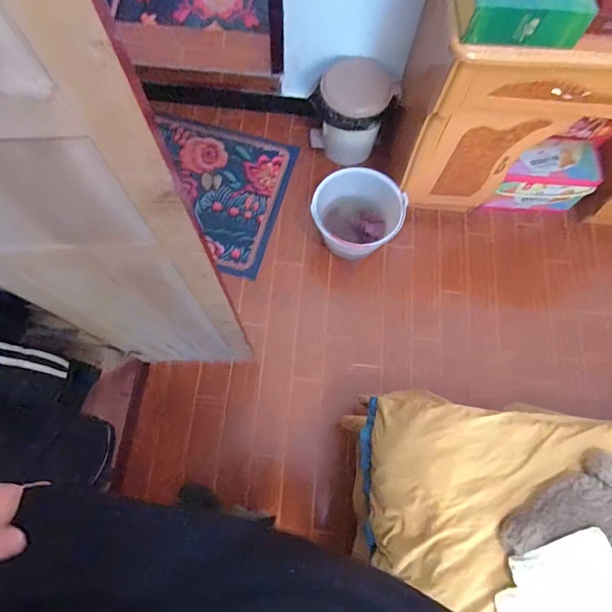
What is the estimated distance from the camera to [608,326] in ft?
4.700

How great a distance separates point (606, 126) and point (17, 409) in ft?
5.850

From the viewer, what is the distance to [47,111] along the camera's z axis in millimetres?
351

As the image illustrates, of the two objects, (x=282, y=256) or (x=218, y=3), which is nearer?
(x=282, y=256)

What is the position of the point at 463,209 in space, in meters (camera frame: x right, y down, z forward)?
(0.542, -0.333, 1.468)

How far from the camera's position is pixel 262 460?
1.300m

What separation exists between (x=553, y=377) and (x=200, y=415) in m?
1.150

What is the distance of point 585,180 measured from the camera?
1.411 m

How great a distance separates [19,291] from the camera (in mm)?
720

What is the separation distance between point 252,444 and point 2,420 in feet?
2.378

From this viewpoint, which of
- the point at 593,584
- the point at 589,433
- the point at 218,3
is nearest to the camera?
the point at 593,584

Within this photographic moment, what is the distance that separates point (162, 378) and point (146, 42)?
3.606 ft

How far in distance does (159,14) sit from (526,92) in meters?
1.540

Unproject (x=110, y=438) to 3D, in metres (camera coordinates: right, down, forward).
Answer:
(-0.495, 0.337, 1.090)

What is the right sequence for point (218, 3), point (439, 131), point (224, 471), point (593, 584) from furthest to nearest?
point (218, 3)
point (224, 471)
point (439, 131)
point (593, 584)

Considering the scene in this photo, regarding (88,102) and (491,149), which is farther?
(491,149)

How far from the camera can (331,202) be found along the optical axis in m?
1.387

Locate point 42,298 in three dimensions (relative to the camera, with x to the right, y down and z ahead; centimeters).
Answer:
(-46.1, -1.4, 75.4)

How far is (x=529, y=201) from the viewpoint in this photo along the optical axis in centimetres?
148.9

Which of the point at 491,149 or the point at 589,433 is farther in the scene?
the point at 491,149

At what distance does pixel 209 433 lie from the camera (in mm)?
1321

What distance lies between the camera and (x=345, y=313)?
1.448 meters

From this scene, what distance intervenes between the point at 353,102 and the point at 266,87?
422 millimetres
